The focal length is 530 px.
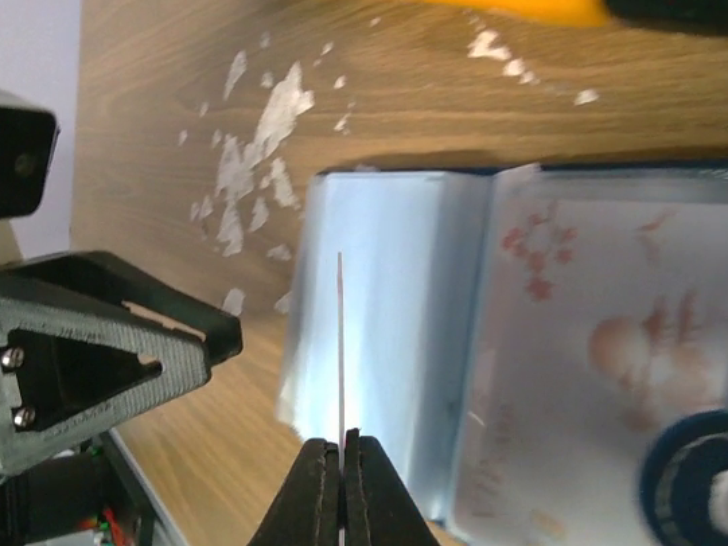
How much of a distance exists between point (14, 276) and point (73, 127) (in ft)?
1.686

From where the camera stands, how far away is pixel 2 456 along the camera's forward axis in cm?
16.5

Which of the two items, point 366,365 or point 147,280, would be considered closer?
point 366,365

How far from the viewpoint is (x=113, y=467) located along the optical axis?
40.0 centimetres

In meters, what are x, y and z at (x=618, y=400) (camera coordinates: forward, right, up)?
(0.106, 0.051, -0.025)

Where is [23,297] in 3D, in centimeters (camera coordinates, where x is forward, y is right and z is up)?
(16.3, -11.0, -0.8)

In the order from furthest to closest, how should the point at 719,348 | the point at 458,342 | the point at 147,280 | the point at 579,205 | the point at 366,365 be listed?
the point at 147,280
the point at 366,365
the point at 458,342
the point at 579,205
the point at 719,348

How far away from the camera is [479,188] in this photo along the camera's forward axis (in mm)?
140

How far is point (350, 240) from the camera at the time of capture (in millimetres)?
170

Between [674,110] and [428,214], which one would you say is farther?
[428,214]

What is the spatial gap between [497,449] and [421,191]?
0.233 ft

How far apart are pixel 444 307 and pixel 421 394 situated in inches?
1.02

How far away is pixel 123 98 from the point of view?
16.89 inches

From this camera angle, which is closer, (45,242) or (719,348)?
(719,348)

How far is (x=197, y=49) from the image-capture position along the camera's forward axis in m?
0.309

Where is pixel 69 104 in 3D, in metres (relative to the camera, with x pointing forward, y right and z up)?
(0.609, -0.350, 0.200)

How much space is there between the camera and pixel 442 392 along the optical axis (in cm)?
14.3

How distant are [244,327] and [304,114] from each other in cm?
10.5

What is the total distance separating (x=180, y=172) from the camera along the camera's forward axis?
0.325 meters

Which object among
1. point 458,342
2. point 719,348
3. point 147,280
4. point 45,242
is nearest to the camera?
point 719,348

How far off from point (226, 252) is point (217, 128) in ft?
0.226

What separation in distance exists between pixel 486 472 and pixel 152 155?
0.326 metres

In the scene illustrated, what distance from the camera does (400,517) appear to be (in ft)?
0.212
